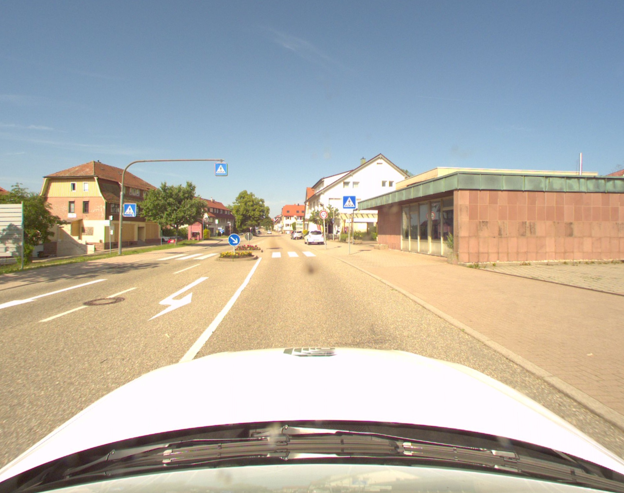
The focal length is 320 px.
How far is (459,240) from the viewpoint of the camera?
39.8 feet

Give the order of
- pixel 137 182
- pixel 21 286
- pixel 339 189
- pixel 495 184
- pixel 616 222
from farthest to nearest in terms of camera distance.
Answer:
1. pixel 137 182
2. pixel 339 189
3. pixel 616 222
4. pixel 495 184
5. pixel 21 286

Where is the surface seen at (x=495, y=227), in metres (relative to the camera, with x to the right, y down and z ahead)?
(7.04, -0.73, 12.29)

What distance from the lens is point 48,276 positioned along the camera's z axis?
36.4 ft

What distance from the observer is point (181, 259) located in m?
17.2

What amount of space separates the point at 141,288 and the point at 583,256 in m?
15.9

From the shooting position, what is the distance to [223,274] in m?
11.1

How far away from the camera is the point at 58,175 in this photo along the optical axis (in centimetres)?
4626

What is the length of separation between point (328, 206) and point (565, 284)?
130 ft

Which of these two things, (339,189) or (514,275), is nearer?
(514,275)

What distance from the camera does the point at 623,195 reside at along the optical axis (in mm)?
13037

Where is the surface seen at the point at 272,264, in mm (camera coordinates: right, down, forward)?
(-1815, 761, 14243)

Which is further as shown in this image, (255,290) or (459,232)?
(459,232)

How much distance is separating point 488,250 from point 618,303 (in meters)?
6.45

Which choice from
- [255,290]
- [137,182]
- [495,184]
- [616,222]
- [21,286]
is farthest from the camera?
[137,182]

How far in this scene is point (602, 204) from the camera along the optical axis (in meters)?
12.9

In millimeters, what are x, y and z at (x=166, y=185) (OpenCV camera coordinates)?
(-13176, -5419, 27976)

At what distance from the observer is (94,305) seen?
6679 mm

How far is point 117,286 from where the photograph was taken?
8.85 metres

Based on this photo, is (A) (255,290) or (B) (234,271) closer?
(A) (255,290)

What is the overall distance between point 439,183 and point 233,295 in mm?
9853

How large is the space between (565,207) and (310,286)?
11.2 meters

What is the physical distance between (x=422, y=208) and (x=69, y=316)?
55.2ft
